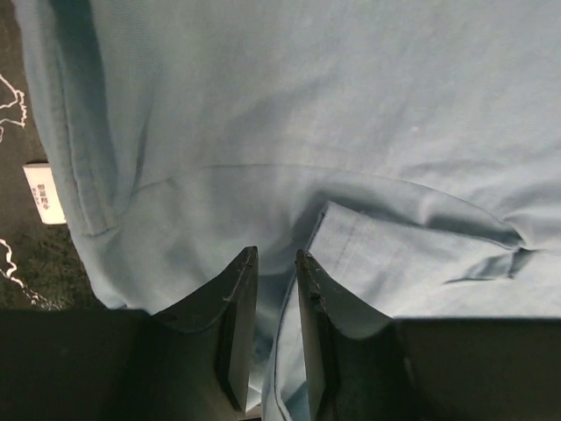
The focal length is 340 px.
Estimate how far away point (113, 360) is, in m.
0.033
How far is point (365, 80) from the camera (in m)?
0.138
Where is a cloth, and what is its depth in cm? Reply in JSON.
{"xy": [203, 126], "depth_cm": 13.7}
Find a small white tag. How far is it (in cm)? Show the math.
Pixel: (38, 173)
Edge pixels: (35, 164), (55, 224)
Apparent size = sqrt((55 - 35)**2 + (224 - 164)**2) = 63 px
Physical size ~ 2.7 cm
Distance from the camera = focal length * physical size / apparent size = 340 * 2.7 / 63 = 14.6 cm
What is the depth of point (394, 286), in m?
0.168
